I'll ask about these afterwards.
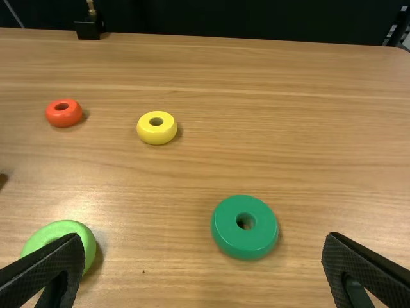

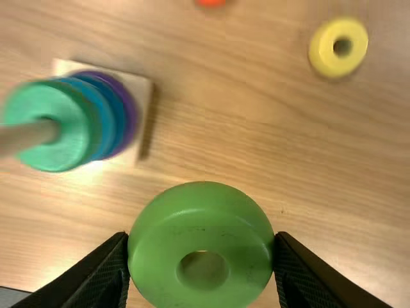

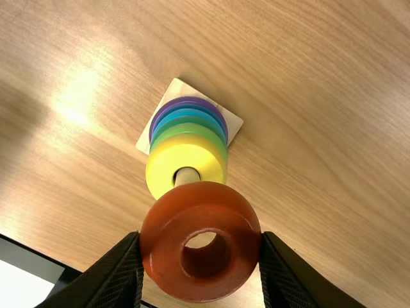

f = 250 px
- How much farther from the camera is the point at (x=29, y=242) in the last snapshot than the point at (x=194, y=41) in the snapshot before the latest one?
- 3.1 inches.
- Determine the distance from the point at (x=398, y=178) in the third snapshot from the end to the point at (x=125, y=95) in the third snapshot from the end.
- 14.6 inches.
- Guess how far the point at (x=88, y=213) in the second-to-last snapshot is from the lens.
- 10.8 inches.
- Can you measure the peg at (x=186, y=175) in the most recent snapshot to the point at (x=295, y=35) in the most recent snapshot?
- 8.2 inches.
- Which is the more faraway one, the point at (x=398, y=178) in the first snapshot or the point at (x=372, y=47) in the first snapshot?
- The point at (x=372, y=47) in the first snapshot.
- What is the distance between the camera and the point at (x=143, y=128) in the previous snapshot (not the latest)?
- 9.4 inches.
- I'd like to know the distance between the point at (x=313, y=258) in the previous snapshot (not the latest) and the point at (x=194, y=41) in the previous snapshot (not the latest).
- 8.4 inches.
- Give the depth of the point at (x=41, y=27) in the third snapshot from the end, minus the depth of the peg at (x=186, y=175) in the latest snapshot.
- 16.9 inches.
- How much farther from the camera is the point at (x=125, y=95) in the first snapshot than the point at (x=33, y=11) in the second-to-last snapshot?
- 6.0 inches.
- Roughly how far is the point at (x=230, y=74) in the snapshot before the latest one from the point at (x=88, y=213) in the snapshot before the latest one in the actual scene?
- 8.4 inches.
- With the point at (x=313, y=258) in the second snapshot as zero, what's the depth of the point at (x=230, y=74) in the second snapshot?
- 6.7 inches.
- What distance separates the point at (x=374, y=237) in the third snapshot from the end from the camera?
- 8.9 inches.
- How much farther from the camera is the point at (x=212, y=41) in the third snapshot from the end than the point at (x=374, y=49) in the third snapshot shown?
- 10.8 inches.
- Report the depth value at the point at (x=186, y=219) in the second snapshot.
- 3.1 inches.
